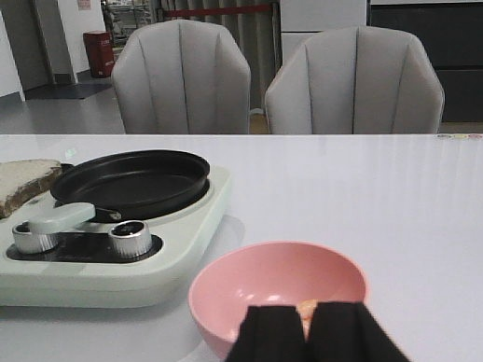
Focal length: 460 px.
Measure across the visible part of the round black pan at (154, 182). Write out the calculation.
Physical size ≈ 15.3 cm
Opposite edges: (53, 195), (206, 177)
Size in pixels = sqrt((206 - 53)^2 + (195 - 177)^2) = 154 px
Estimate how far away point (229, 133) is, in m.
1.768
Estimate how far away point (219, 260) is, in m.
0.371
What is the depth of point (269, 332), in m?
0.099
